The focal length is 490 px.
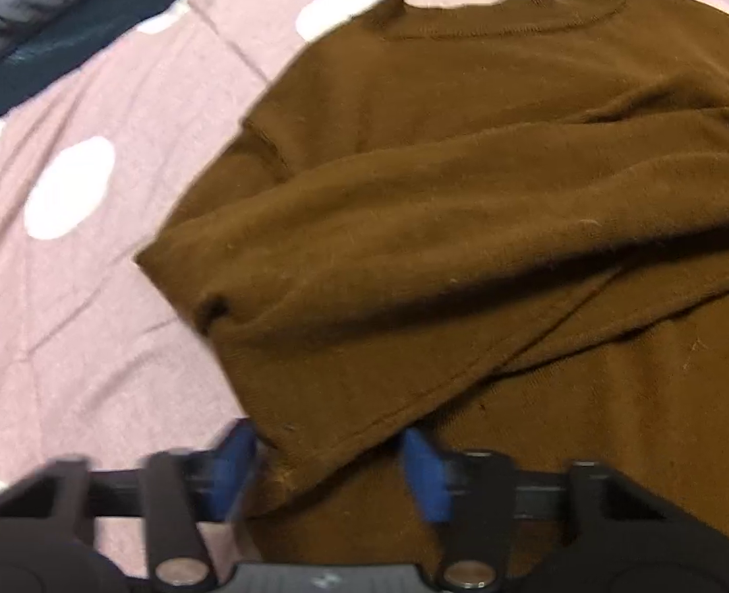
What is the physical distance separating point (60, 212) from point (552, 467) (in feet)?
0.88

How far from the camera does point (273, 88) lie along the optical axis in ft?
0.78

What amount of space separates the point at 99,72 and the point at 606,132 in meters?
0.33

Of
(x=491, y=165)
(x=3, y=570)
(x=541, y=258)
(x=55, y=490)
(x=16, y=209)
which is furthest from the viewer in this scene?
(x=16, y=209)

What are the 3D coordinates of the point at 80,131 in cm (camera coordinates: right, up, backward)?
(-17.9, 10.8, -26.5)

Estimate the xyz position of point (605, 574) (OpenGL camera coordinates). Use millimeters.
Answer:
(36, -40, -57)

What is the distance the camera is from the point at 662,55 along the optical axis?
0.769ft

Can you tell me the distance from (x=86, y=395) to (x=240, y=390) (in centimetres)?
7.8

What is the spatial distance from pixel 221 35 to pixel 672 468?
0.34 metres

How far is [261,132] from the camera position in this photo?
0.741 feet

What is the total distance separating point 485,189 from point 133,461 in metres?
0.18

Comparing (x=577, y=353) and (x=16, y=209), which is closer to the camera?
(x=577, y=353)

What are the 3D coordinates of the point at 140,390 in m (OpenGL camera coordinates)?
(-0.088, -0.037, -0.179)

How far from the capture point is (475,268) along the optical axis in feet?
0.52

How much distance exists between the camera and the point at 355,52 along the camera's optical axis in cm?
24.7

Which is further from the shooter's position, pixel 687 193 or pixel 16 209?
pixel 16 209

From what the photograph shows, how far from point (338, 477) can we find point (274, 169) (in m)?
0.14

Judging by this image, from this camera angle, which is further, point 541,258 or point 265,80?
point 265,80

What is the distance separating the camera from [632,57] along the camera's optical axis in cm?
23.5

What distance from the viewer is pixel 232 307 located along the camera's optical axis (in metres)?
0.17

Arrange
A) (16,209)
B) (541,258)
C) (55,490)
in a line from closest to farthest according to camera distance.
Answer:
(55,490) < (541,258) < (16,209)

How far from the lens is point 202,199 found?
0.22 meters

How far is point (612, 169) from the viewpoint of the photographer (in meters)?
0.20
